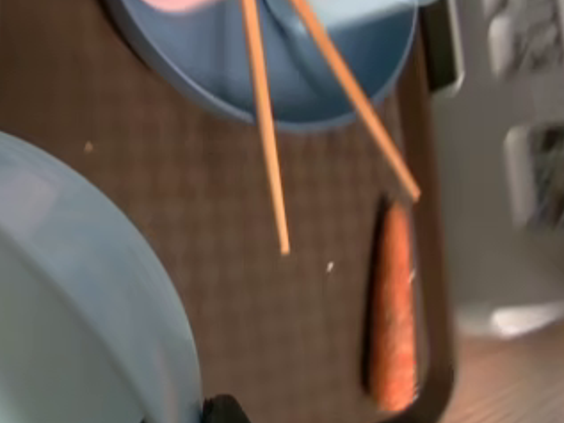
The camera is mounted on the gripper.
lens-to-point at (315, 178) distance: 14.3 inches
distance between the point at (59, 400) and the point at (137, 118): 7.7 inches
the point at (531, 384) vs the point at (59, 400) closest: The point at (59, 400)
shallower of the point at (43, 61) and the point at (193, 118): The point at (43, 61)
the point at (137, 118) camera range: 11.6 inches
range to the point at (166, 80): 11.0 inches
